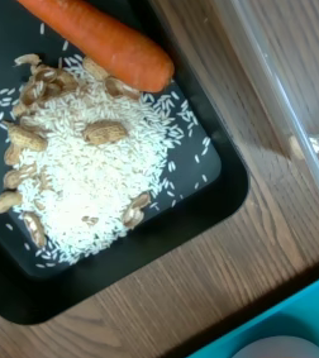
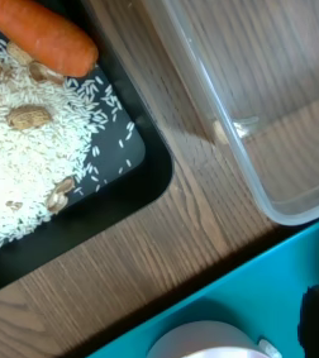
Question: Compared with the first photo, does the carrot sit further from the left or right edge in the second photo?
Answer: Right

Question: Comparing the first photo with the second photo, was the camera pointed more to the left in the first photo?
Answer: Yes

